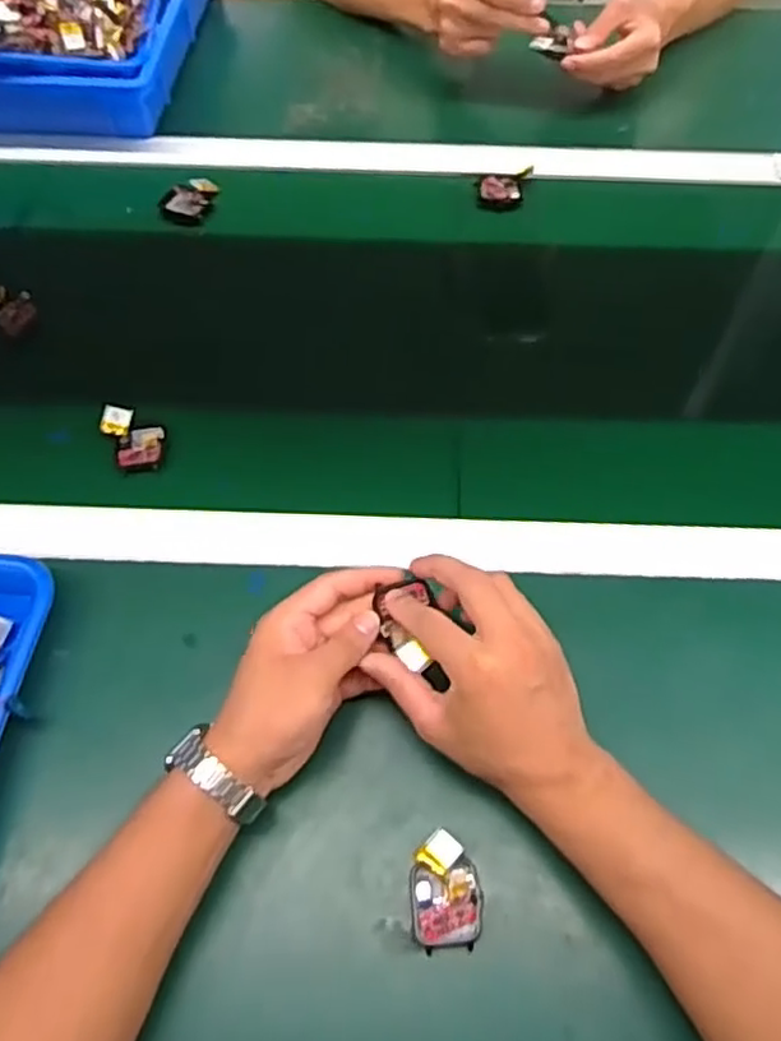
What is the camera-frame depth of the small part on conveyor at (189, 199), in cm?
73.4
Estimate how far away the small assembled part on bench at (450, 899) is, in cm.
43.3
